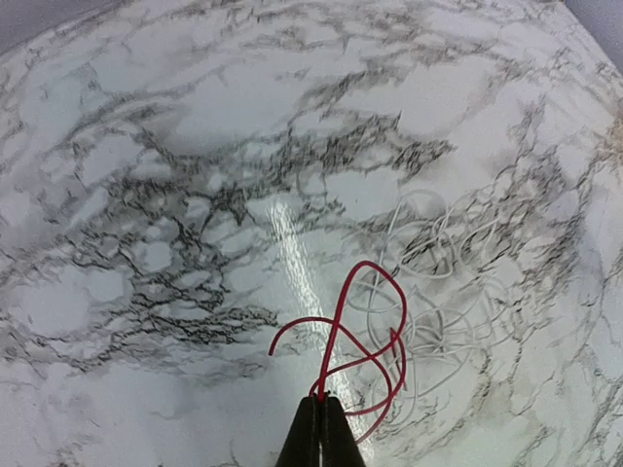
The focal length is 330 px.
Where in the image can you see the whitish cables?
(443, 282)

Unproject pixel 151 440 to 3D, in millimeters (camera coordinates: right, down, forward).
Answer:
(-111, 133, 172)

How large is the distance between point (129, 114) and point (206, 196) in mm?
112

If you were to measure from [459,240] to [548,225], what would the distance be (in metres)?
0.109

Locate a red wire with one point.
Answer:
(338, 332)

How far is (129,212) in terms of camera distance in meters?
0.213

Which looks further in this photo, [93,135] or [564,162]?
[564,162]

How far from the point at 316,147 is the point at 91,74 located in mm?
241

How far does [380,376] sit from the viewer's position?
20.4 cm

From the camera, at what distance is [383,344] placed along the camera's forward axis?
210 mm

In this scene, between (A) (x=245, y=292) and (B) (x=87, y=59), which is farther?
(B) (x=87, y=59)

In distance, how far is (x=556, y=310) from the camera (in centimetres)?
23.4

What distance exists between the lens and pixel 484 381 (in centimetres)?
21.0

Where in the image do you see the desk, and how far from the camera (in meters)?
(147,146), 0.229 meters

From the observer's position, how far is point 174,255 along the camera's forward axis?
0.209 metres

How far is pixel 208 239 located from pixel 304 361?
0.337 ft

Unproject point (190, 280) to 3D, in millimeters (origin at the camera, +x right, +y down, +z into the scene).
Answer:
(-84, 27, 206)

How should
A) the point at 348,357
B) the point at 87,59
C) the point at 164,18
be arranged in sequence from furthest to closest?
the point at 164,18
the point at 87,59
the point at 348,357

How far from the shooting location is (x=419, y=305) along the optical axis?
0.723 ft

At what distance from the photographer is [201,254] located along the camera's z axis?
21.2 cm
